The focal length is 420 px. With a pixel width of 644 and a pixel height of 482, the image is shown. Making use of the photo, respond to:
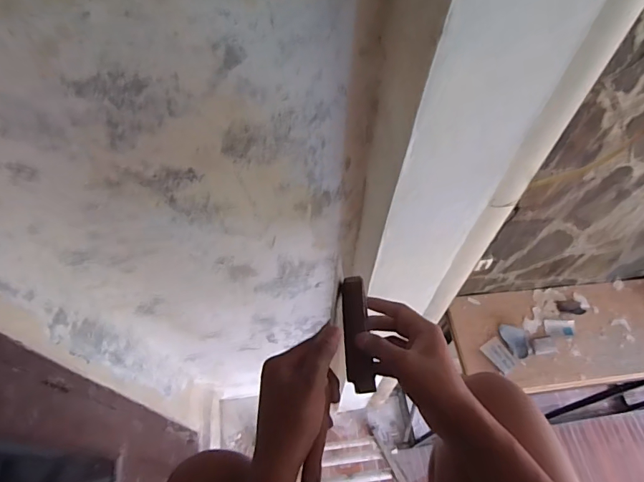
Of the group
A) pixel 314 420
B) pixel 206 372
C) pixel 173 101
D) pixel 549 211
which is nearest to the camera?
pixel 314 420

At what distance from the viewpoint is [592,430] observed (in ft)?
7.325

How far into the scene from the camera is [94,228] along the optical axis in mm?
843

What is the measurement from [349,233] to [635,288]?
41.66 inches

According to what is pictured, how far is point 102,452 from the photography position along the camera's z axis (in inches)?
41.57

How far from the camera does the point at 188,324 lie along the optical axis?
4.277 ft

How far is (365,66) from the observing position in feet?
1.943

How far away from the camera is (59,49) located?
520mm

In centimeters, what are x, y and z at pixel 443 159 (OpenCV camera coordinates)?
(16.4, -11.1, 56.1)

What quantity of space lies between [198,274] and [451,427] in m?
0.823

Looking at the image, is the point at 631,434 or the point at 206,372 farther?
the point at 631,434

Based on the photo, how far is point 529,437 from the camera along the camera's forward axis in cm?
43.2

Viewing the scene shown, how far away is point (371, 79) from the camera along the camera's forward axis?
61.2 centimetres

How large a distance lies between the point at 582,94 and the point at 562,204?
448 millimetres

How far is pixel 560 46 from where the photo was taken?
0.427m

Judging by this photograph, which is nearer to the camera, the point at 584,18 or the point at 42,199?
the point at 584,18

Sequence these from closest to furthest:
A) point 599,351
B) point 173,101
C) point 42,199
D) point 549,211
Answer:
1. point 173,101
2. point 42,199
3. point 549,211
4. point 599,351

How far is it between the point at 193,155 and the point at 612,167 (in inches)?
31.84

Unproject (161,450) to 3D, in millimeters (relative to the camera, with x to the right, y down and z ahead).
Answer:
(-522, 680, 1420)

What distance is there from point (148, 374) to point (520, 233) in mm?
1183

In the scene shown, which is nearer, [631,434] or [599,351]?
[599,351]

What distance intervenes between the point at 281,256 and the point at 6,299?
1.753 feet

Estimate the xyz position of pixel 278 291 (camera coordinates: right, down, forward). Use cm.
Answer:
(-12.2, 14.1, 119.4)
